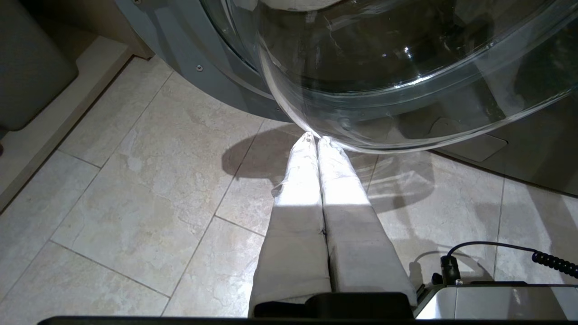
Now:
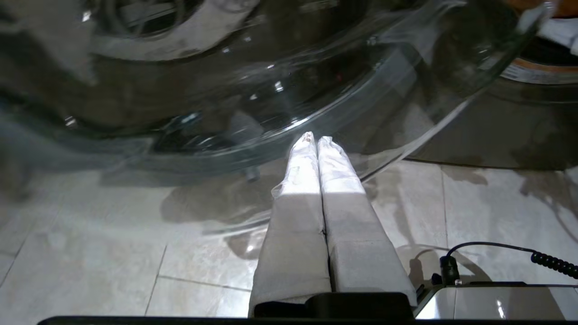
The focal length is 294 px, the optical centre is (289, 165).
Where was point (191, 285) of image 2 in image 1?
[242, 231]
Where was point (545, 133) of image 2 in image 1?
out of view
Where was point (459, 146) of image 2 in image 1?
[548, 155]
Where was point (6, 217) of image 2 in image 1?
[99, 135]
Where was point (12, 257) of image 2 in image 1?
[97, 170]
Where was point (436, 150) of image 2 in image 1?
[520, 156]
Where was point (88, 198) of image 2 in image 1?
[166, 133]
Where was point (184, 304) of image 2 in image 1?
[233, 246]
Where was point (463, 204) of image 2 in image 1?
[536, 221]
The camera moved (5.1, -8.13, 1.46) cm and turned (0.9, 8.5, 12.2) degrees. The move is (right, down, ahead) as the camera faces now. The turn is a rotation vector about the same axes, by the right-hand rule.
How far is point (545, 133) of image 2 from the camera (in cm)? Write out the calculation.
In image 1: out of view, so can't triangulate
Depth by eye ≈ 69.0 cm
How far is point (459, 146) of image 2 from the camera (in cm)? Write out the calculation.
In image 1: (548, 155)
Lens distortion: small
Without the rotation = (548, 155) rotated by (-0.9, -8.5, -12.2) degrees = (473, 116)
Shift in y = 116 - 146 = -30 px
Pixels from centre = 116 - 165 = -49 px
Depth = (focal length * move down - pixels from centre * move ahead) / shift = (294 * (-8.13) - (-49) * 1.46) / (-30) = (-2390.22 - (-71.54)) / (-30) = -2318.68 / (-30) = 77.3 cm
